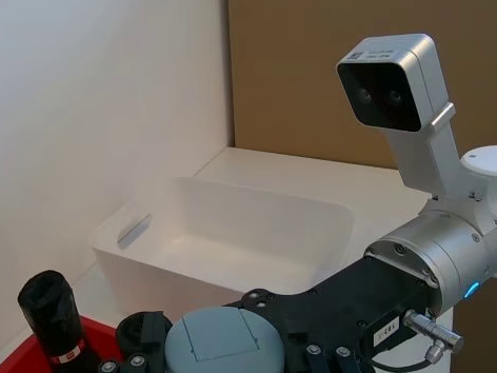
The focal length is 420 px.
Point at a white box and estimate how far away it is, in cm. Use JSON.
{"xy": [194, 243], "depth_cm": 66.8}
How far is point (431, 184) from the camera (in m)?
0.24
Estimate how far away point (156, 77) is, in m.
0.73
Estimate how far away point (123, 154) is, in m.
0.68
